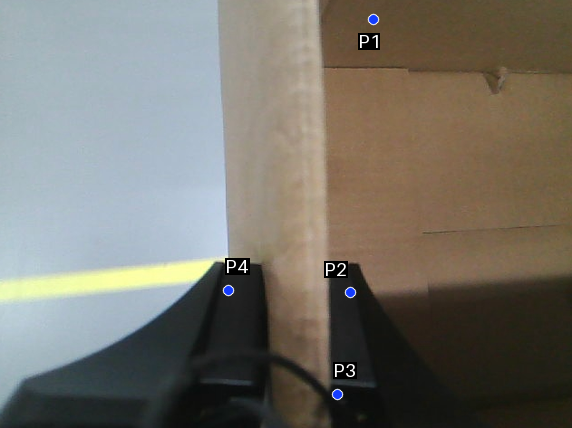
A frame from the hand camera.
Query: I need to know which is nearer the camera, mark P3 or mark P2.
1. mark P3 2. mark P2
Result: 1
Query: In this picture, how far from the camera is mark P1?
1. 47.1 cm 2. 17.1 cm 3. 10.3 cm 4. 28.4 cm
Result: 4
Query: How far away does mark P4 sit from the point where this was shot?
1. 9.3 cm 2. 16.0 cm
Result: 1
